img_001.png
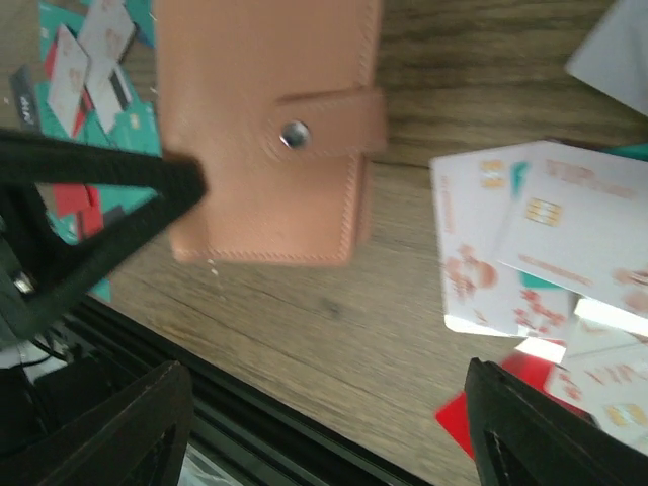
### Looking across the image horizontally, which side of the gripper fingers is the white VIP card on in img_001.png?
Left.

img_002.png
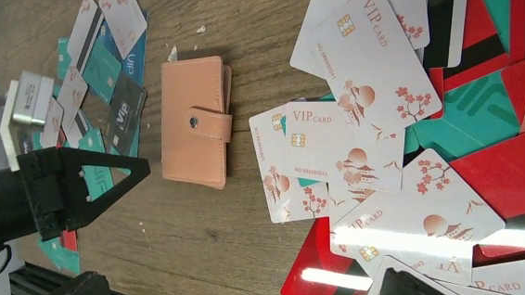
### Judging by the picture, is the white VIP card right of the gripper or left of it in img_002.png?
Right.

